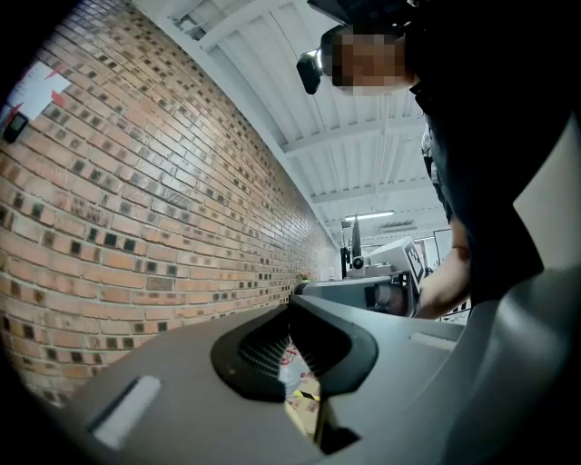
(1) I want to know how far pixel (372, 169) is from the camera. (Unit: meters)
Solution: 2.30 metres
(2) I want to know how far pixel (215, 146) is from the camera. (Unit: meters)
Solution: 0.73 metres
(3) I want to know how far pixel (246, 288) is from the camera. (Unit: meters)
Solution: 0.87 metres
